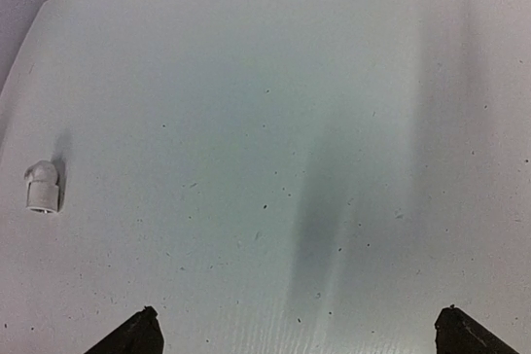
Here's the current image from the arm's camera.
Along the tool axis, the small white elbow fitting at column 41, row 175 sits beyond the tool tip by 7.7 in.
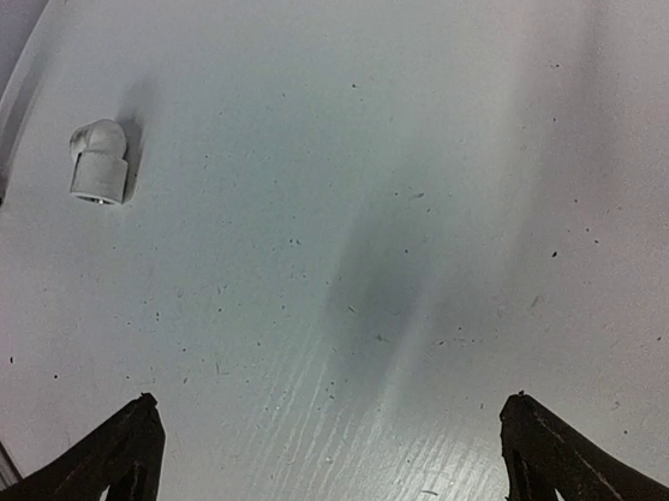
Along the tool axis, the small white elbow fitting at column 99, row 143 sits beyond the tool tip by 7.0 in.
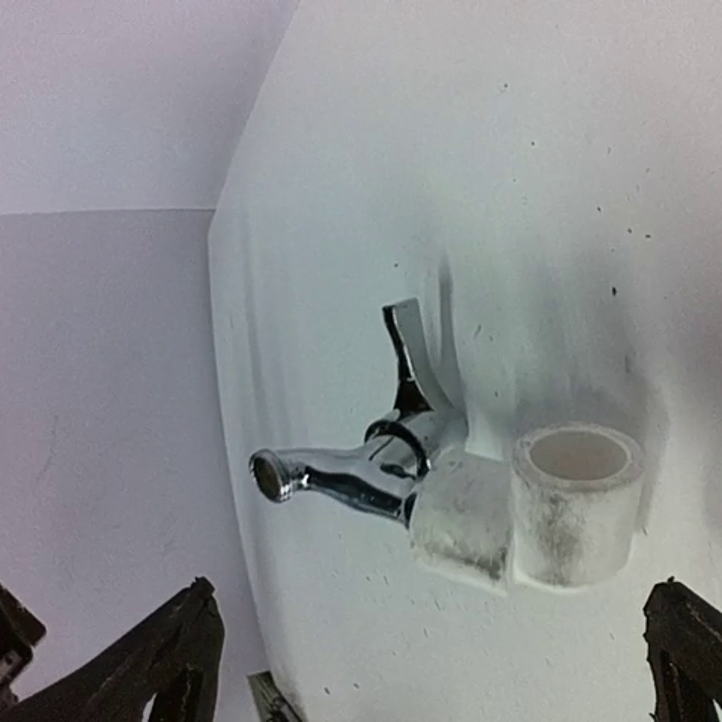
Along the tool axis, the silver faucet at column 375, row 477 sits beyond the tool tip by 2.7 in.
